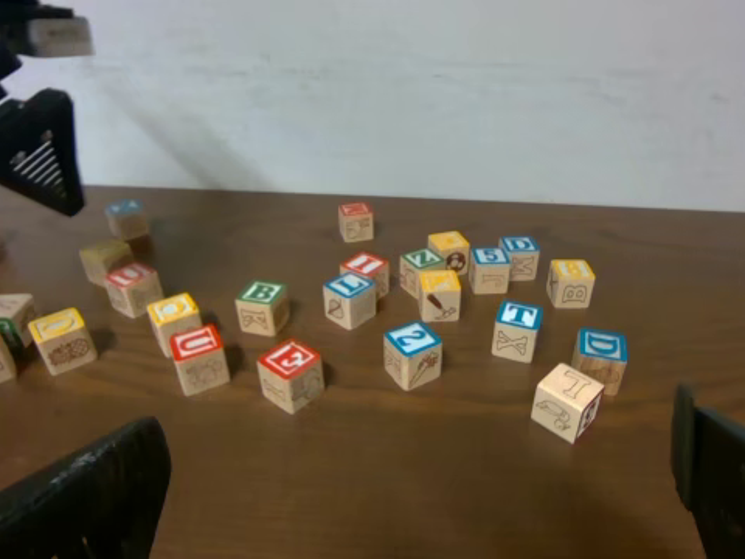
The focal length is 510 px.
Q: Is the red-lettered cube @ [289, 365] more than 0.9 inches wide, edge to edge? (Y/N)
A: Y
Q: need width of the blue-lettered cube @ [413, 347]
A: 1.6 inches
Q: Tell me the distance from the viewpoint to the blue-lettered cube @ [413, 347].
A: 13.0 inches
